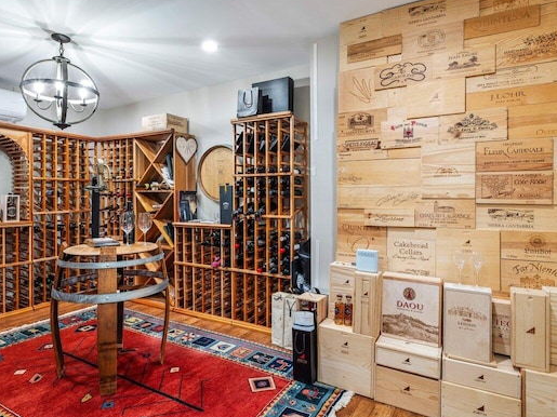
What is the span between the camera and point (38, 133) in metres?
3.90

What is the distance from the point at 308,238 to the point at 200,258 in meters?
1.21

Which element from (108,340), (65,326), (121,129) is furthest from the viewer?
(121,129)

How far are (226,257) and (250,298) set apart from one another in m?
0.49

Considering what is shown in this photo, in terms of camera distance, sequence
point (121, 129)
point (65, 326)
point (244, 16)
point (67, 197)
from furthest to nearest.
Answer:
point (121, 129)
point (67, 197)
point (65, 326)
point (244, 16)

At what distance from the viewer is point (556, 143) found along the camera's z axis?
217 centimetres

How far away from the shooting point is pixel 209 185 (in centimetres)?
428

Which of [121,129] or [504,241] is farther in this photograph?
[121,129]

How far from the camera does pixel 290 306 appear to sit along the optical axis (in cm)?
295

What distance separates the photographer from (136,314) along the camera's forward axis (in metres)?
3.71

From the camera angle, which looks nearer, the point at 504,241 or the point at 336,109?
the point at 504,241

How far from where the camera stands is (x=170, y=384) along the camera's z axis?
2.32m

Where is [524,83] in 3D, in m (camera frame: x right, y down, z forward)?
(1.49, -0.76, 2.25)

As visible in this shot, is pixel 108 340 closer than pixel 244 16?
Yes

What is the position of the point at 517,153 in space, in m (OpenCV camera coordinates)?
(1.46, -0.33, 2.25)

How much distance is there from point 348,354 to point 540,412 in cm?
100

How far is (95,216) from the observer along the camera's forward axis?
2.43 m

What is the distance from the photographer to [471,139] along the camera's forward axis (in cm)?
237

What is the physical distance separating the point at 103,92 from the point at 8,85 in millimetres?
1067

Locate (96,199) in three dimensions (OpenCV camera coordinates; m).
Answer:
(-1.32, -0.07, 2.46)

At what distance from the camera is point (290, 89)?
3402 mm

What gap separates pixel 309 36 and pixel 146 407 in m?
3.03

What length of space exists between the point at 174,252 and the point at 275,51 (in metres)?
2.34
